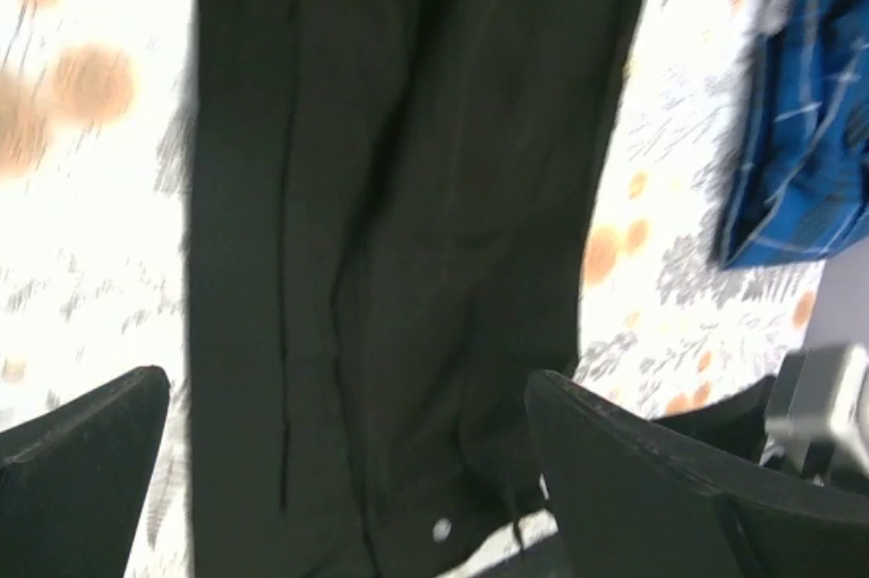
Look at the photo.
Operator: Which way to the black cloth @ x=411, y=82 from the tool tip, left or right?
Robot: right
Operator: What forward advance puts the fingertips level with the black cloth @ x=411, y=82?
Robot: 18.9 cm
